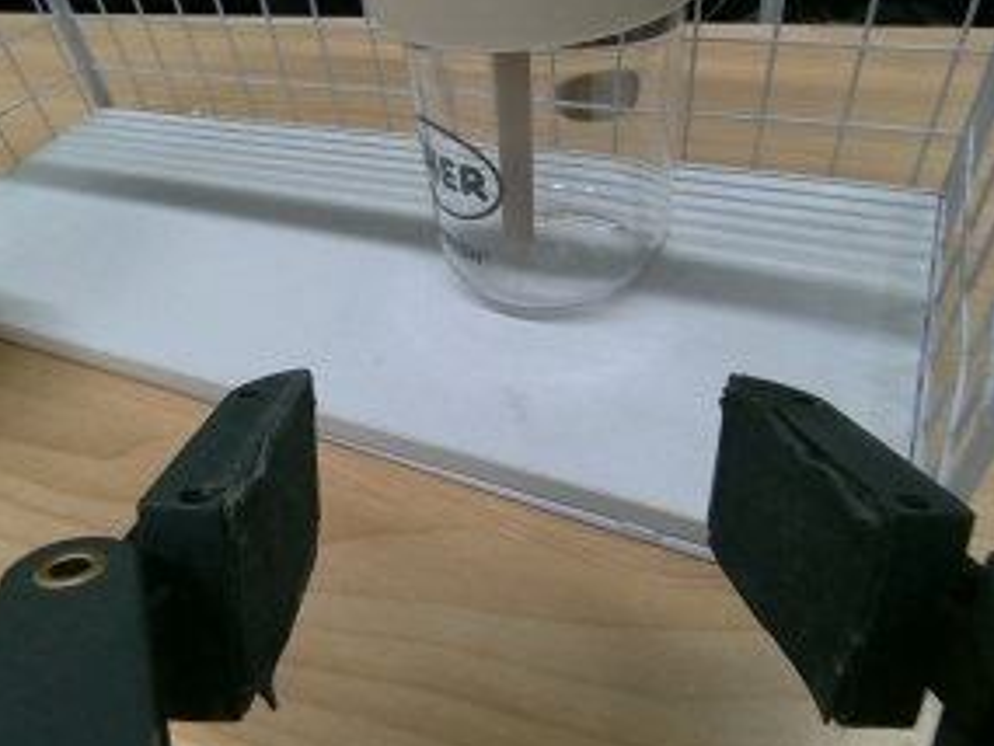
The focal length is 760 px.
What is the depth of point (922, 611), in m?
0.072
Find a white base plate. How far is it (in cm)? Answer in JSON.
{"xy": [197, 252], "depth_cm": 28.8}
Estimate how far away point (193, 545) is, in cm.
7.1
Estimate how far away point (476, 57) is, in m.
0.179
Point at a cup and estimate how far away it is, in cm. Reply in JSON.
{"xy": [552, 120], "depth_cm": 18.3}
